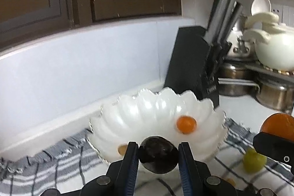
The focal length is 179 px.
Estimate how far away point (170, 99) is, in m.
0.472
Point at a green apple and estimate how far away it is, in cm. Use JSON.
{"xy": [255, 161], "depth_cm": 27.7}
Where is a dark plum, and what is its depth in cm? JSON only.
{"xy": [158, 156], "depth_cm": 11.1}
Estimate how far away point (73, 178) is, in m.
0.305
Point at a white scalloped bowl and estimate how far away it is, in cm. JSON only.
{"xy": [142, 111], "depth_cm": 46.6}
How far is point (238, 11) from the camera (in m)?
0.348
